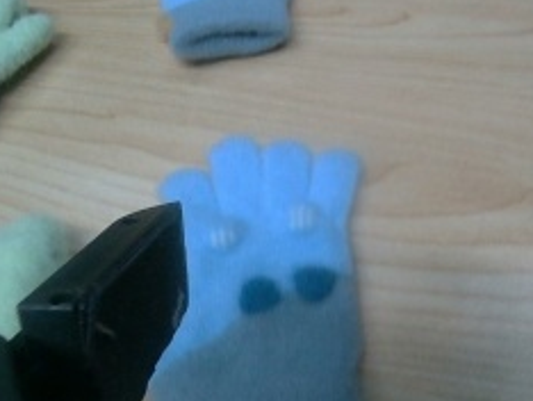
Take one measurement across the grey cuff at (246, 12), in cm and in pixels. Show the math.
Real size ≈ 5.6 cm
Endpoints: (173, 23), (288, 7)
Apparent size = √((288 - 173)² + (23 - 7)²) = 116 px
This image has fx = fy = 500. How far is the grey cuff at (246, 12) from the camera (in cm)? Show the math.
Depth = focal length · real size / apparent size = 500 · 5.6 / 116 = 24.1 cm
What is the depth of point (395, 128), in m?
0.210
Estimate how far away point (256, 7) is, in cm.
23.8
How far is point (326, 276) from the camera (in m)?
0.160
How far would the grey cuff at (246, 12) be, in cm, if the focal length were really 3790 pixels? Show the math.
Depth = focal length · real size / apparent size = 3790 · 5.6 / 116 = 183.0 cm
